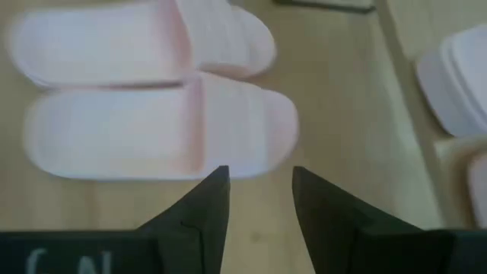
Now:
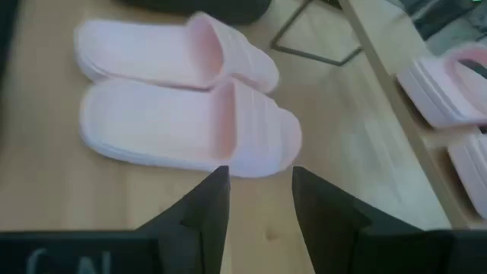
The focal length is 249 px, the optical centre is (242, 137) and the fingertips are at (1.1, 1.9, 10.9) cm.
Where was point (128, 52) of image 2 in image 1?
[78, 51]
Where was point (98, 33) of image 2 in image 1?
[35, 30]
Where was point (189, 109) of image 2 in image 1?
[157, 111]
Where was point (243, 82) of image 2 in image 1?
[216, 75]
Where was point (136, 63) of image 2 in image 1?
[89, 64]
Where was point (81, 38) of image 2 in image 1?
[14, 41]
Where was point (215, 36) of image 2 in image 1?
[180, 15]
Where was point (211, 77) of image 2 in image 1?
[181, 68]
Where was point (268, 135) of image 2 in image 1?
[248, 136]
